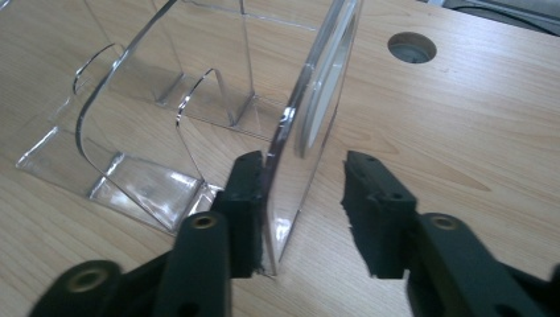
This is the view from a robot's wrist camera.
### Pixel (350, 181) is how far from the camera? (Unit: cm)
9.4

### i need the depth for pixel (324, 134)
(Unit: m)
0.240

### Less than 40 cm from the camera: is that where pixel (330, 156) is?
Yes.

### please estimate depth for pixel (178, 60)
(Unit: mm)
303

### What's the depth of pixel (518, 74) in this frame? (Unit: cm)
27.8

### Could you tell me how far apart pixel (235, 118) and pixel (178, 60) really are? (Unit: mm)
104

